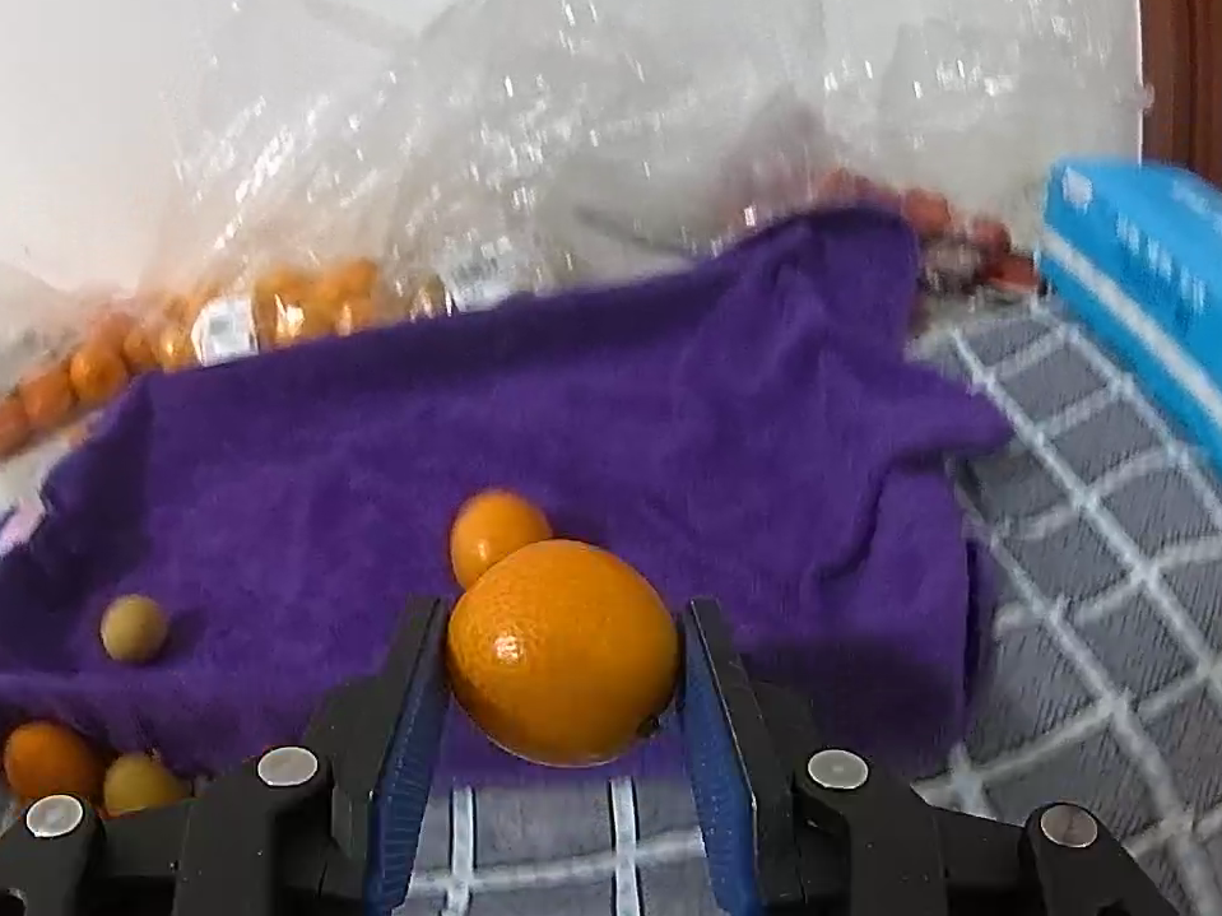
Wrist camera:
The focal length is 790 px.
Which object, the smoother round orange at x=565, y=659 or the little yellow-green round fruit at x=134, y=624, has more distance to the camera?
little yellow-green round fruit
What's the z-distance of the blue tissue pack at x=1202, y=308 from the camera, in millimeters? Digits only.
197
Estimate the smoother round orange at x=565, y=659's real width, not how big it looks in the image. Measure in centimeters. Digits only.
3
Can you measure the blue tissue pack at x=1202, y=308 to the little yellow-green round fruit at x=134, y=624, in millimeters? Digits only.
382
